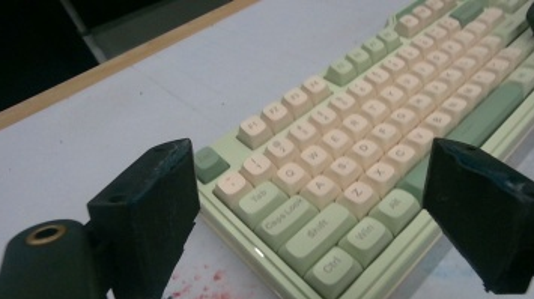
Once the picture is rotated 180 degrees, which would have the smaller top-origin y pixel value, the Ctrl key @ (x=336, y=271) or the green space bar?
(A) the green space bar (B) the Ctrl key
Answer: B
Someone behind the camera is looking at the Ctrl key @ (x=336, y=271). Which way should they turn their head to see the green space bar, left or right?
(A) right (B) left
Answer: A
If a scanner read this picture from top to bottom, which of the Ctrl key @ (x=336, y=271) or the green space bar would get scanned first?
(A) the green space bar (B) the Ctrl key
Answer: A
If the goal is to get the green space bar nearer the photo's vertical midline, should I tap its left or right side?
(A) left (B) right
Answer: B
